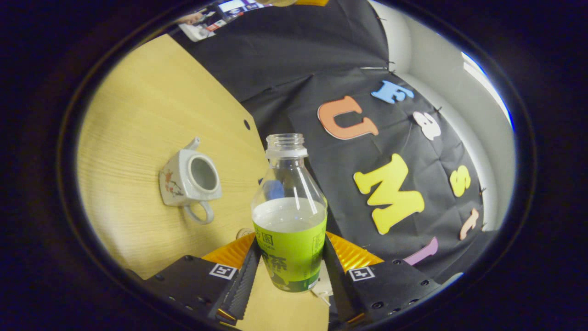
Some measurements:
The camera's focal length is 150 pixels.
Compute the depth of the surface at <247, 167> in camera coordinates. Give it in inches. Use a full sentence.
Along the camera's viewing axis, the surface at <247, 167> is 19.7 inches out.

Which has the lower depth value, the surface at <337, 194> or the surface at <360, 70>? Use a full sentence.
In the depth comparison of the surface at <337, 194> and the surface at <360, 70>, the closer one is the surface at <337, 194>.

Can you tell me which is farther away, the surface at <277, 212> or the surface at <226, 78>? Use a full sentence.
Of the pair the surface at <277, 212> and the surface at <226, 78>, the one farther out is the surface at <226, 78>.

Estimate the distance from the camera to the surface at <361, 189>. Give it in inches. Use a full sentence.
The surface at <361, 189> lies at roughly 25.1 inches from the camera.

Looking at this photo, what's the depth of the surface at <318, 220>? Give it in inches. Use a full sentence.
The range from the camera to the surface at <318, 220> is 4.0 inches.

